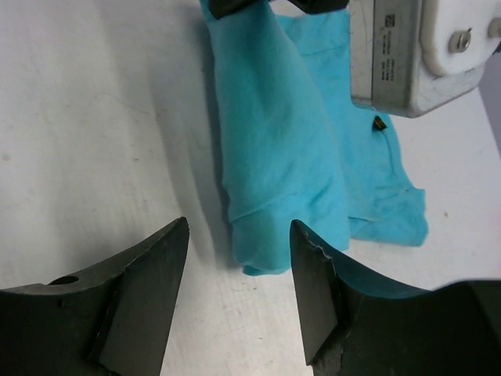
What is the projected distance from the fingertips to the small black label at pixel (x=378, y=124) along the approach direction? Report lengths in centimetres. ~17.1 cm
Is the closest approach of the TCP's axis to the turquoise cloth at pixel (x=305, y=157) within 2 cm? no
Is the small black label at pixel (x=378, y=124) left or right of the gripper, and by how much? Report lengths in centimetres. right by 13.6 cm
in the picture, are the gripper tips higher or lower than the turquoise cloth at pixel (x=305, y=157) lower
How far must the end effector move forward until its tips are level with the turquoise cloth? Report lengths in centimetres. ~5.8 cm
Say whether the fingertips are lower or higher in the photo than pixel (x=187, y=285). higher
